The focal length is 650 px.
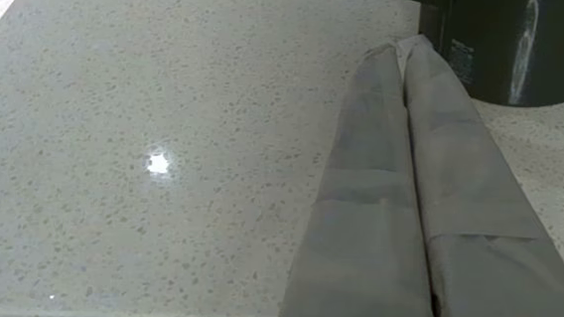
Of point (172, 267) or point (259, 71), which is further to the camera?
point (259, 71)

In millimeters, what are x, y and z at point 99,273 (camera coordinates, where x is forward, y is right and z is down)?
(387, -103, 65)

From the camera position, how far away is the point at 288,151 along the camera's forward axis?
43.6cm

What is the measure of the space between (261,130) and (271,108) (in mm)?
22

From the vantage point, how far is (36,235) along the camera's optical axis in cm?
41.4

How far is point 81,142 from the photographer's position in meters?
0.47

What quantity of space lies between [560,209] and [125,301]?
256 millimetres

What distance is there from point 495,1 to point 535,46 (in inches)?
1.67

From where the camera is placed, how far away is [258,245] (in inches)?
15.20

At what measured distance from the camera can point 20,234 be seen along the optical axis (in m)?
0.41

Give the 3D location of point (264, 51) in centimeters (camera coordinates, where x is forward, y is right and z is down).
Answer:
(51.4, -1.3, -8.5)

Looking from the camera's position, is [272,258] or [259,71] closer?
[272,258]

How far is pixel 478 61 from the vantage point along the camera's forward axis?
0.43m

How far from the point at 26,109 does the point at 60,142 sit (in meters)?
0.05

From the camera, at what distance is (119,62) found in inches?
20.64

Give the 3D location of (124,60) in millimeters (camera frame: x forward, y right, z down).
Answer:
(526, -125, -79)

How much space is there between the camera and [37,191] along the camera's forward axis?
440 mm

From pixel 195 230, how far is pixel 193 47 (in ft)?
0.60

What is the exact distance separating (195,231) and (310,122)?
112 millimetres

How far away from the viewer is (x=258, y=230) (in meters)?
0.40
